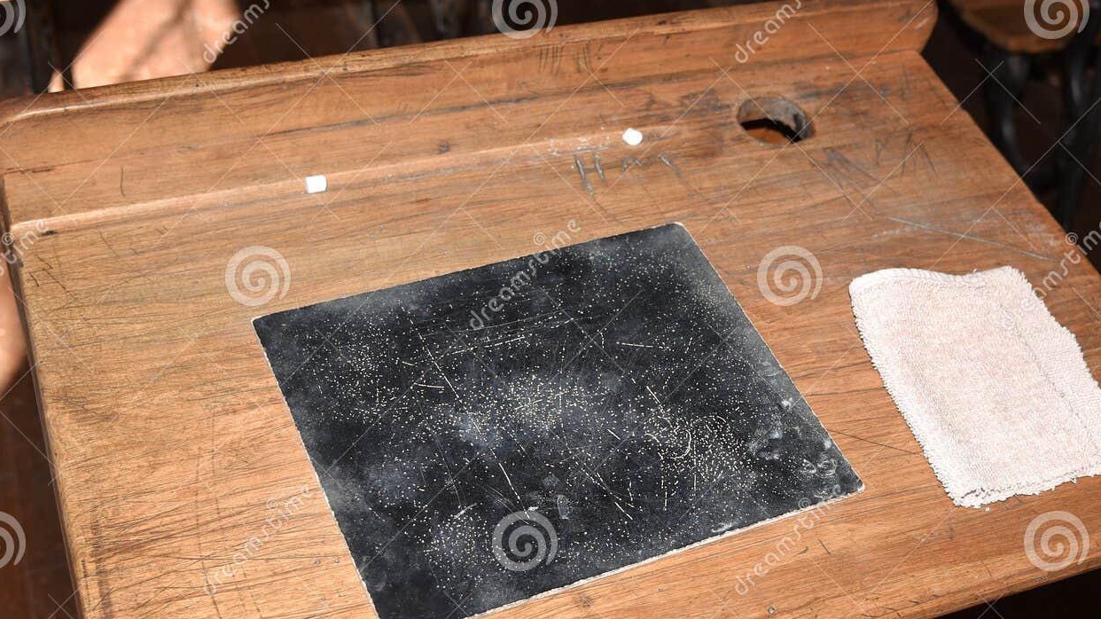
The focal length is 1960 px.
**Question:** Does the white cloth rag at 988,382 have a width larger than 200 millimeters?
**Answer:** Nope.

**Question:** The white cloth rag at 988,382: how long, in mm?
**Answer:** 169

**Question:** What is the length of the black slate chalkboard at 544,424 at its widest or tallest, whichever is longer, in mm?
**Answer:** 267

